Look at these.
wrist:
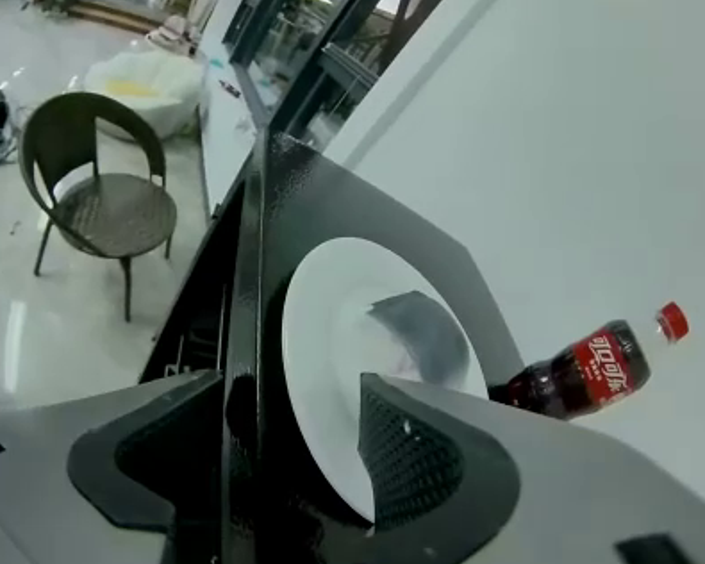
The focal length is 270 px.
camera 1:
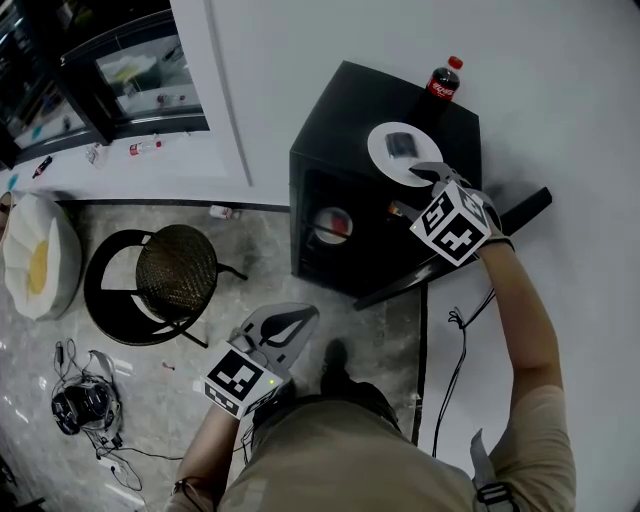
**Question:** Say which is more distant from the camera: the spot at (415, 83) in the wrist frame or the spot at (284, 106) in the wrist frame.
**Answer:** The spot at (284, 106) in the wrist frame

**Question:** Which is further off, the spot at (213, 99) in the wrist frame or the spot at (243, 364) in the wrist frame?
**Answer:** The spot at (213, 99) in the wrist frame

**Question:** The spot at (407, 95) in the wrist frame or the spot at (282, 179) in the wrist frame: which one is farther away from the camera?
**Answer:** The spot at (407, 95) in the wrist frame

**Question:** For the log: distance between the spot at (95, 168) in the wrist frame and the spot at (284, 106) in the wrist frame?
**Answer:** 106.3 centimetres

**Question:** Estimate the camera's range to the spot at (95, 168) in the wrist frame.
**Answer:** 64.8 centimetres

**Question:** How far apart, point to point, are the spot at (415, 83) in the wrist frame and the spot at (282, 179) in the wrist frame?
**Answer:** 52.1 centimetres

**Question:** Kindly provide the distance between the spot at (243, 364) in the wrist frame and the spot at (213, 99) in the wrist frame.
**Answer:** 218.3 centimetres

